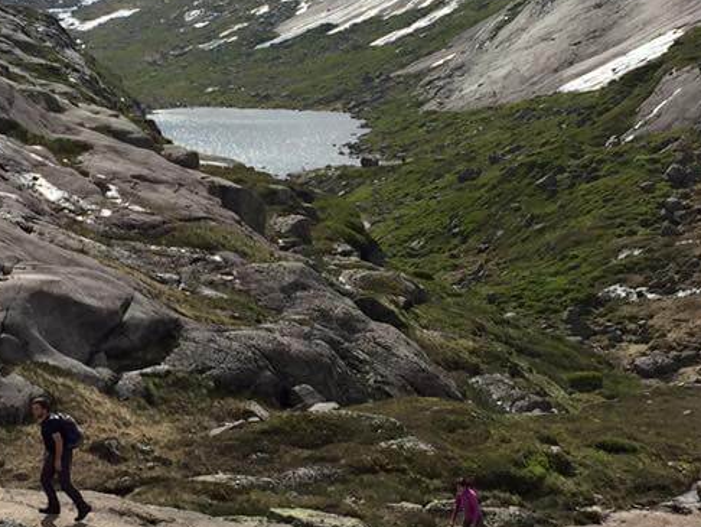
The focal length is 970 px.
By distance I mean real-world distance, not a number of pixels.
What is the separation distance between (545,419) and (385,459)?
17.7 meters

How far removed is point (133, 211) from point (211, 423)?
1137 inches

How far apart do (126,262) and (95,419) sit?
20060 mm

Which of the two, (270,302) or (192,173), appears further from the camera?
(192,173)

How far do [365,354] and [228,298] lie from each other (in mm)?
8100

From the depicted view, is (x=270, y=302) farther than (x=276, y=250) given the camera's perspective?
No

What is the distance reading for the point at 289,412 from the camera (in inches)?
1499

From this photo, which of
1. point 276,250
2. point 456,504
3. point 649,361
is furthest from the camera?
point 649,361

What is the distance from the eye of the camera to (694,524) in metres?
35.8

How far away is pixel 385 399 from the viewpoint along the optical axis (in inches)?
1880

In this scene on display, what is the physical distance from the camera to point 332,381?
44.3 m

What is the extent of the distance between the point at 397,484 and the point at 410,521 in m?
3.53

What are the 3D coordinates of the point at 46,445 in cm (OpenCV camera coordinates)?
(-713, 425, 2280)

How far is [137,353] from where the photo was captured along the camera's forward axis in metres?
39.3

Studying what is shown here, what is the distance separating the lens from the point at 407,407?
42980 millimetres

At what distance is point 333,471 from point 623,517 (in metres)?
11.0

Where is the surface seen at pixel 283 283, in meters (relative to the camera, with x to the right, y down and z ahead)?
(-3.90, 1.14, 56.07)

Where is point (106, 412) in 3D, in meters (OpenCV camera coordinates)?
(-8.55, 5.17, 33.96)

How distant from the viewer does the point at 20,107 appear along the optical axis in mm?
75651

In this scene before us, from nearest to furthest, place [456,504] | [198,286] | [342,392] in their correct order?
[456,504], [342,392], [198,286]

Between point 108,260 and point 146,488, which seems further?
point 108,260

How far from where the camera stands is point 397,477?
1338 inches

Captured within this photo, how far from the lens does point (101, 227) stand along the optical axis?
193ft
